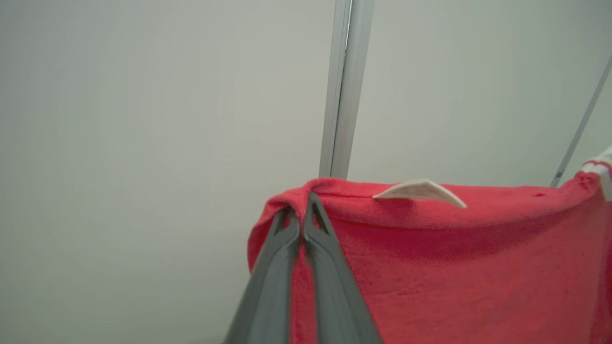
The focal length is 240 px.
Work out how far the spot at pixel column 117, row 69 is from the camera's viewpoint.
0.314 meters
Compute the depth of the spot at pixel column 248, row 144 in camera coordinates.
0.416 meters
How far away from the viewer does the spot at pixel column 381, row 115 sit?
0.484 meters
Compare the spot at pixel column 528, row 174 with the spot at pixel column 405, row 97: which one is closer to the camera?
The spot at pixel column 405, row 97
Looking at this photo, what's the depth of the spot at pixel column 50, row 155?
0.326 meters
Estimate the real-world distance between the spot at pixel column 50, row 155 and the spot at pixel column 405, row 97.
0.608 meters
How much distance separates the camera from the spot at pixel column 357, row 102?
0.447 meters
